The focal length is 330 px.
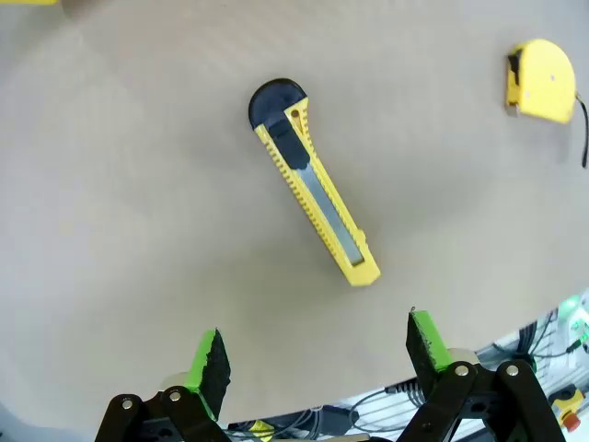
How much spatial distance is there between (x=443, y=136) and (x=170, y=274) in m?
0.21

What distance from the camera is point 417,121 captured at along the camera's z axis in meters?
0.20

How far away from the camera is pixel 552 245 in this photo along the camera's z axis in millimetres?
227

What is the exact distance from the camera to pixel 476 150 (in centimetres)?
20.4

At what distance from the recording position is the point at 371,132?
0.20m

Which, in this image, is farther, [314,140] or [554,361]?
[554,361]

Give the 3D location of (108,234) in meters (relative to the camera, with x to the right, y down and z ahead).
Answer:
(-0.137, 0.009, 0.222)

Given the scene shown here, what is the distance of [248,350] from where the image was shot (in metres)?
0.25

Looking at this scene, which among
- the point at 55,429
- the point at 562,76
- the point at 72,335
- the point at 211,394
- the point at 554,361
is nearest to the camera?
the point at 211,394

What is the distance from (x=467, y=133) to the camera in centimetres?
20.1

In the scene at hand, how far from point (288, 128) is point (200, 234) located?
9.3 cm

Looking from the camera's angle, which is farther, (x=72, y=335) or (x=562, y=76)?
(x=72, y=335)

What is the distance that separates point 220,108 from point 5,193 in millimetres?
210

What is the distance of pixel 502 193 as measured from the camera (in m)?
0.21

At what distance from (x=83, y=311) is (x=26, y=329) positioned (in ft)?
0.33

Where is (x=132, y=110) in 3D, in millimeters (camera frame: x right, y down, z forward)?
(-106, -74, 195)

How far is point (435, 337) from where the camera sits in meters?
0.11

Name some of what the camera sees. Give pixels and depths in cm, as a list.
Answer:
- utility knife (315,180): 20.2 cm
